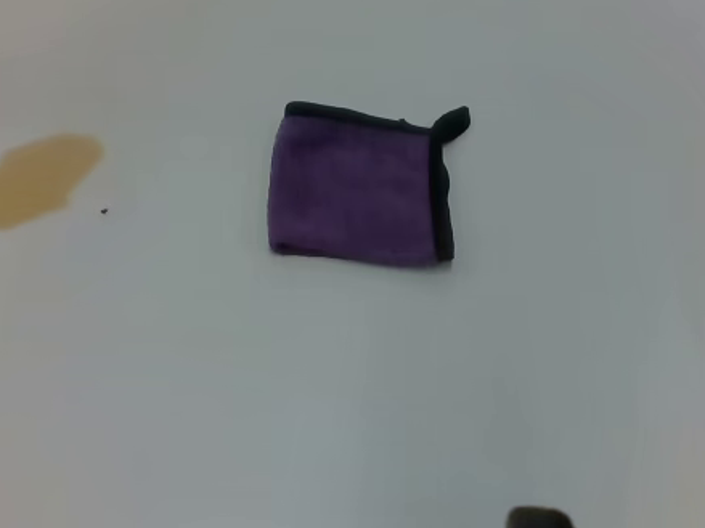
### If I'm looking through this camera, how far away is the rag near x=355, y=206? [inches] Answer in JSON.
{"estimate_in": 23.6}

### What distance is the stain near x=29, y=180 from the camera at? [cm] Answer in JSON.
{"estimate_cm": 61.0}

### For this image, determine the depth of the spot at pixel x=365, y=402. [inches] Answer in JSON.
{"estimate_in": 21.0}

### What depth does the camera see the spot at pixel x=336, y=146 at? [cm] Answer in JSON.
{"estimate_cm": 62.6}

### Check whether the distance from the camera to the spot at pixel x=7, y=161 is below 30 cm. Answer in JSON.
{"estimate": false}

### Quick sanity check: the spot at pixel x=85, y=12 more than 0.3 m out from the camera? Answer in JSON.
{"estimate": true}

